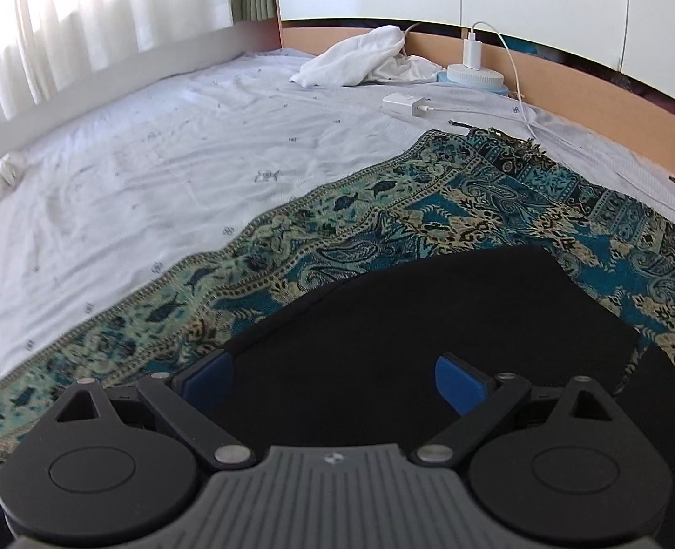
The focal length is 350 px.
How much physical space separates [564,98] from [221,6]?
1.224m

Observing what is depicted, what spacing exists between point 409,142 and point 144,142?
0.507m

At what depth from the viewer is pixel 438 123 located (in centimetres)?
48.3

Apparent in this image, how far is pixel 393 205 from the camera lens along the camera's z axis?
13.43 inches

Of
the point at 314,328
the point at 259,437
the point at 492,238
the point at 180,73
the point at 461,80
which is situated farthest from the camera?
the point at 180,73

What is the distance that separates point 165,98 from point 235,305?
87.0cm

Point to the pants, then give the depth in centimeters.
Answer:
(432, 322), 23.2 centimeters

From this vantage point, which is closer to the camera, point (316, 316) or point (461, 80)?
point (316, 316)

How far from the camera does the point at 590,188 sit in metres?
0.326

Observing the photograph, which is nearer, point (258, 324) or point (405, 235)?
point (258, 324)

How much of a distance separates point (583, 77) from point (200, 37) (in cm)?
127.3

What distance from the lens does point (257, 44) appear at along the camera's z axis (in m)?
1.173

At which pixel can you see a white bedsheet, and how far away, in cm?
[129,160], 51.7 cm

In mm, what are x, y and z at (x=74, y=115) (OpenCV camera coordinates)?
(-939, -567, 880)

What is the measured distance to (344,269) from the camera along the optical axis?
284mm

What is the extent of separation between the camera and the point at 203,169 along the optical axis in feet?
1.451

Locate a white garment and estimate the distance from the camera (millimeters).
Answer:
(358, 60), 657 millimeters

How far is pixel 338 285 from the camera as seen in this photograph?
0.259 meters

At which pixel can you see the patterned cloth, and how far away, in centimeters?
(479, 215), 32.2 centimeters

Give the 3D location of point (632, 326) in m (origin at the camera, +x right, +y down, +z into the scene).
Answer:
(0.245, 0.043, 0.210)

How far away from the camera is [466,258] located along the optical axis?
0.254 meters
